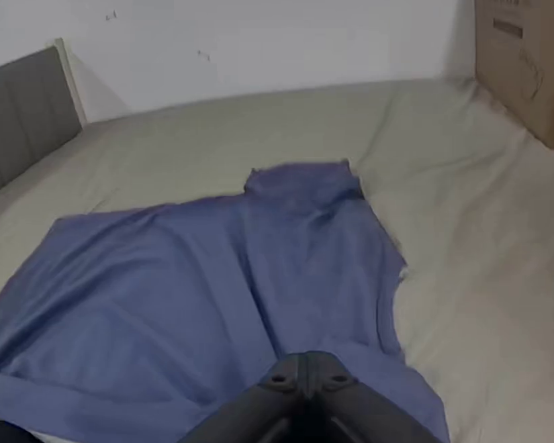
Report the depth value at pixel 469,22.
1016 mm
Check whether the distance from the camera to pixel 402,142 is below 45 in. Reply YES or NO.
YES
